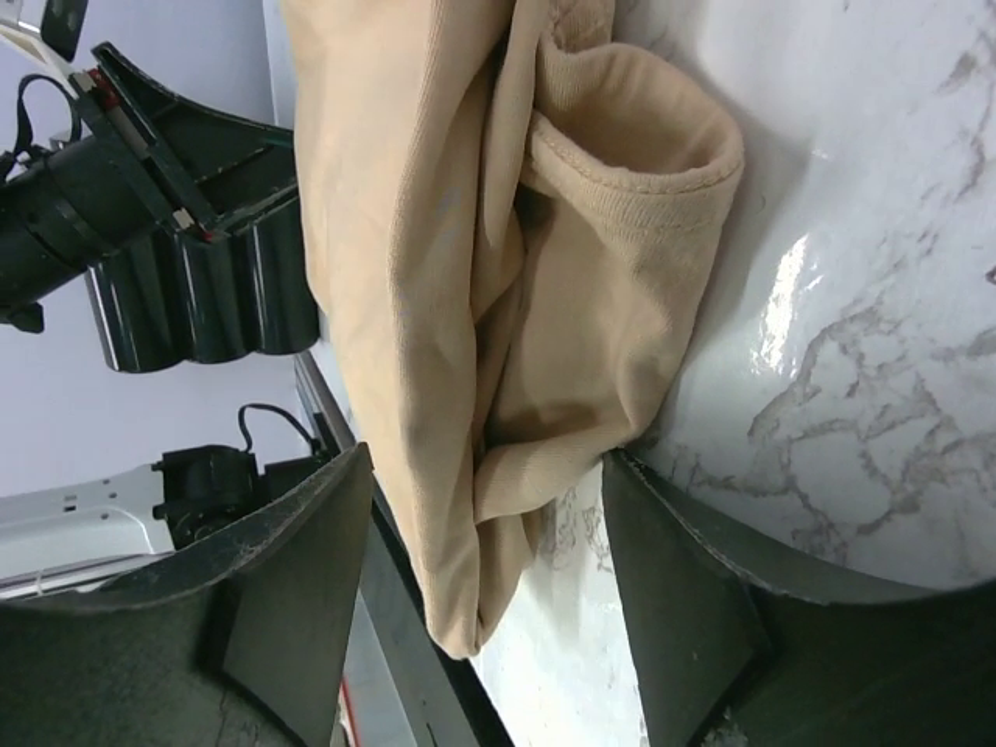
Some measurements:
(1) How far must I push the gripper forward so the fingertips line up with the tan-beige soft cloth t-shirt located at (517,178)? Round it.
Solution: 3cm.
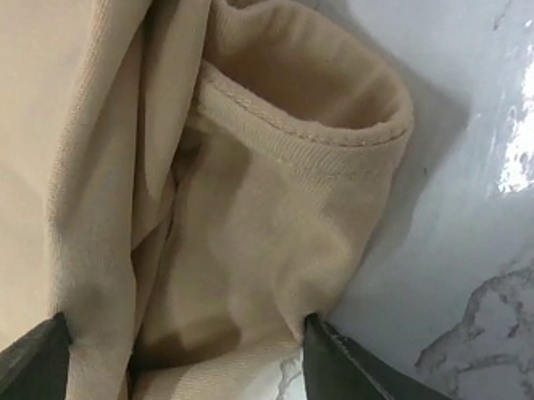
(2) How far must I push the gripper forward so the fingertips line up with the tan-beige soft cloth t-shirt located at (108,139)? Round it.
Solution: 2cm.
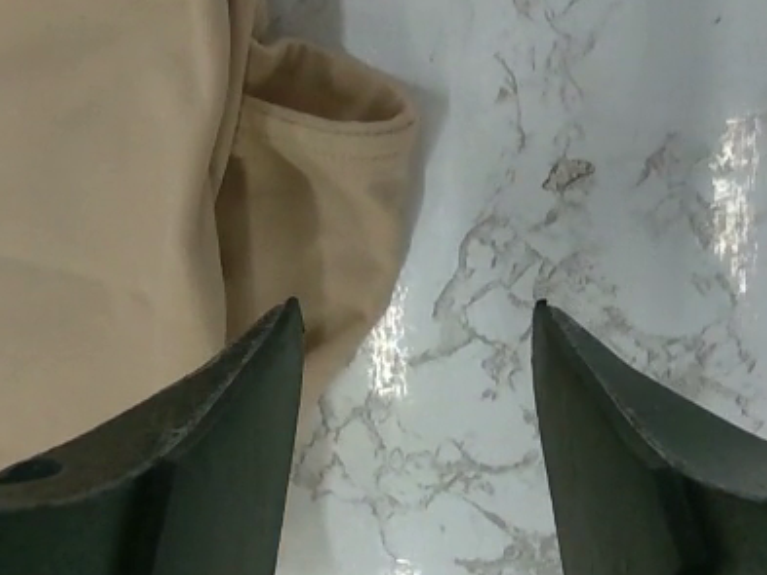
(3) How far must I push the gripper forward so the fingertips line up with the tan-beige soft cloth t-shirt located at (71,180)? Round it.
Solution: 5cm.
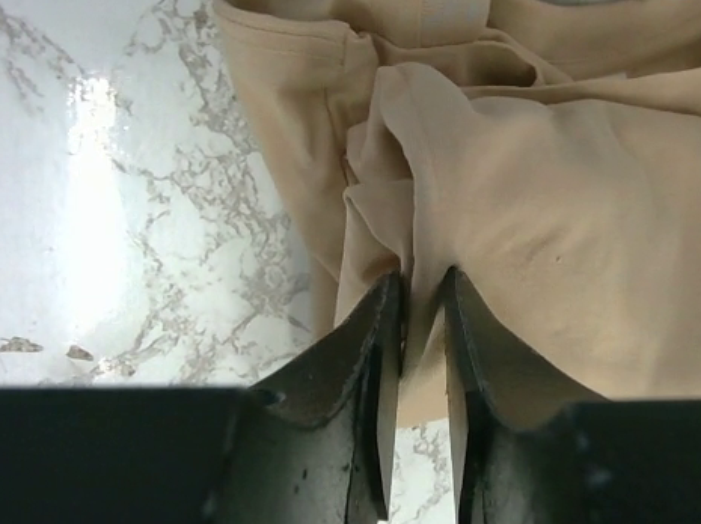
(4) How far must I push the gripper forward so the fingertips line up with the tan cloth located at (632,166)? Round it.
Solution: 5cm.
